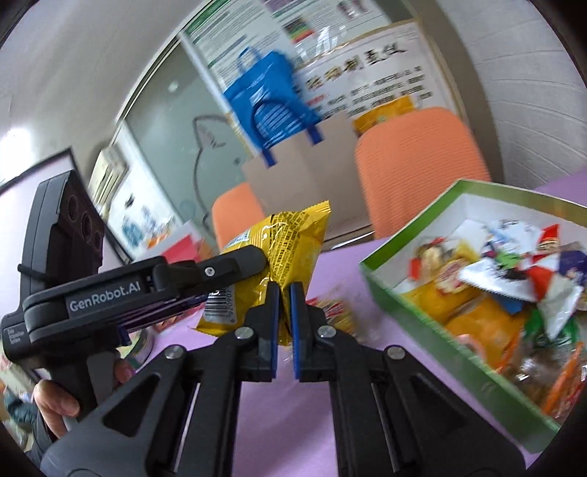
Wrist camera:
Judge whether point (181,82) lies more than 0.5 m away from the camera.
yes
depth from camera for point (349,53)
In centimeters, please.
63.2 cm
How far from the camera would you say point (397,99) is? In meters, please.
0.669 m
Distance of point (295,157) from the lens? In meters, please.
0.709 m
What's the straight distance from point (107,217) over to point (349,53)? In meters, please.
2.795 m
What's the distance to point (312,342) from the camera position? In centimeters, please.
7.3 cm
